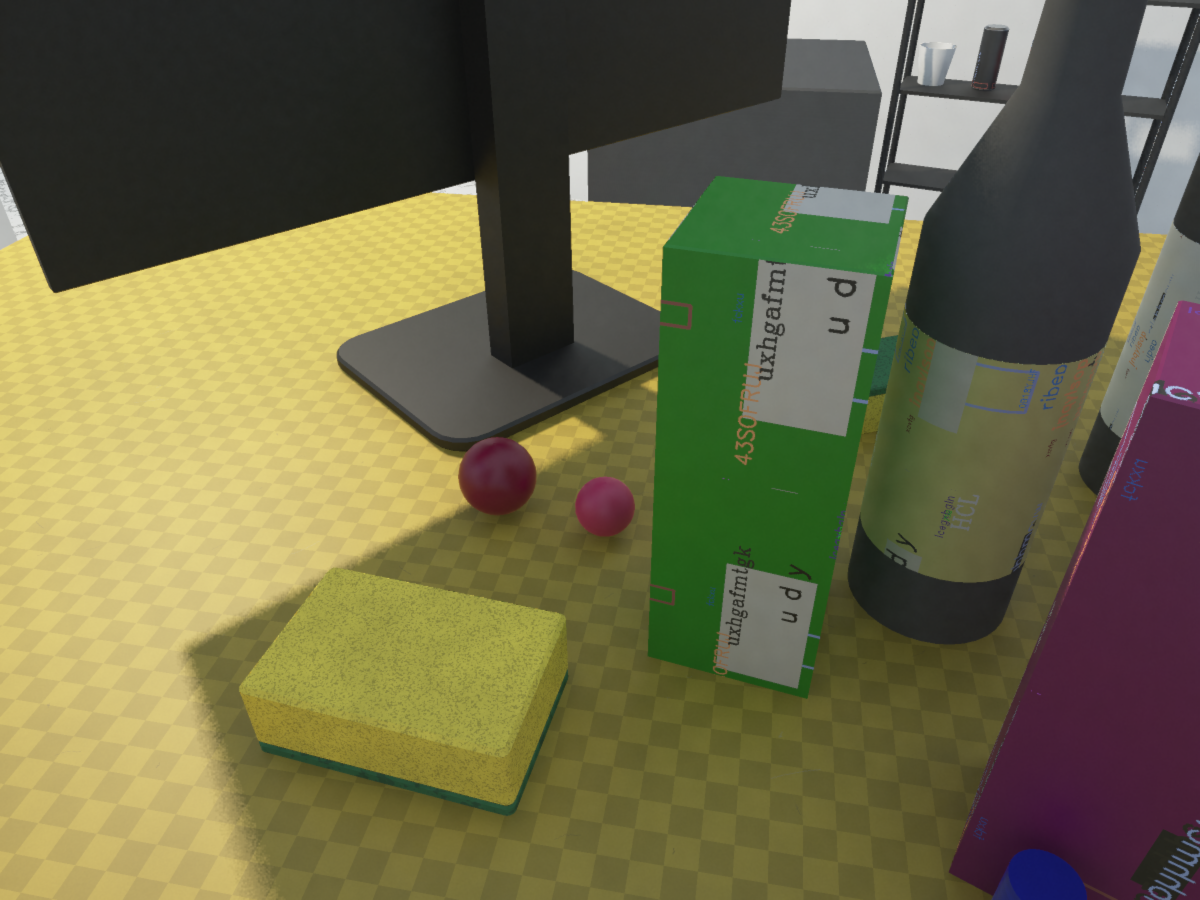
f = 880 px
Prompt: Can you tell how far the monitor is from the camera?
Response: 18.9 inches.

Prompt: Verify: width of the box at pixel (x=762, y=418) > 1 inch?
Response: Yes.

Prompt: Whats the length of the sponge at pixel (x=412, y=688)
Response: 4.7 inches.

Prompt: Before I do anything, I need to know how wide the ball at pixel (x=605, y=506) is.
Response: 1.2 inches.

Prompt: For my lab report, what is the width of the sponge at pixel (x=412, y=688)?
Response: 3.2 inches.

